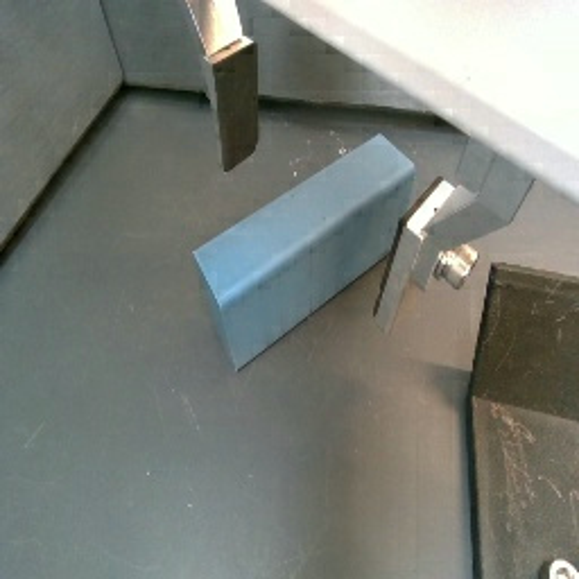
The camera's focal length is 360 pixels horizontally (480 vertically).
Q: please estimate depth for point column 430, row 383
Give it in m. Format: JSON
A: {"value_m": 0.153}
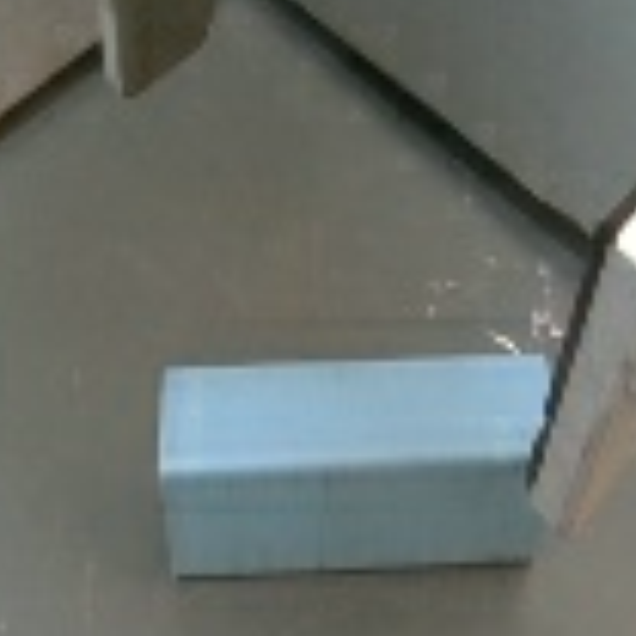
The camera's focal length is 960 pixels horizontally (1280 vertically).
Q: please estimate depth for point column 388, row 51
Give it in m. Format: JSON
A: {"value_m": 0.361}
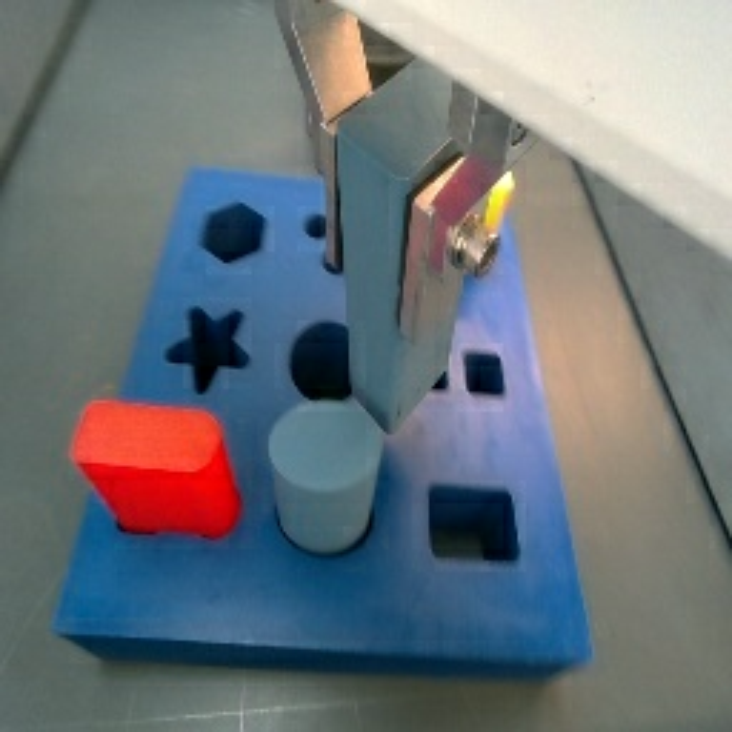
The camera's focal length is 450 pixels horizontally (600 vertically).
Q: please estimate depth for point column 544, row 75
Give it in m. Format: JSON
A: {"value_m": 0.070}
